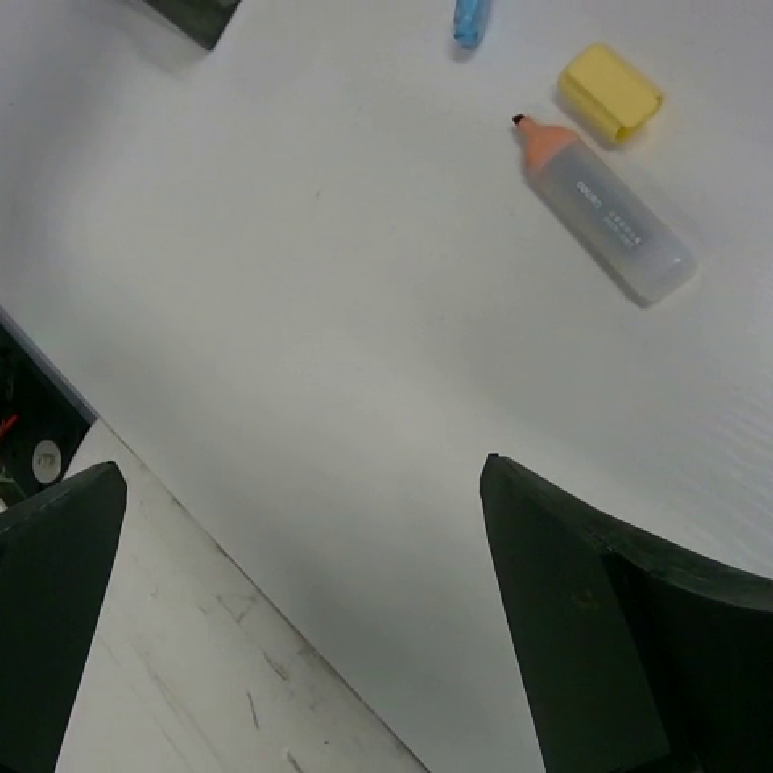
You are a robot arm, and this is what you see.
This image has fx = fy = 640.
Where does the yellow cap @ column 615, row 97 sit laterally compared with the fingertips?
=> Looks like 123 mm to the right.
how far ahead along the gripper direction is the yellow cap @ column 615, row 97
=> 170 mm more.
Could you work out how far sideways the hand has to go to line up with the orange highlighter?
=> From here, 125 mm to the right.
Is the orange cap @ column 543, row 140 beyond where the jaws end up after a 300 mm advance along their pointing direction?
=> no
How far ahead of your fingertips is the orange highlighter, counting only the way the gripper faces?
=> Roughly 124 mm.
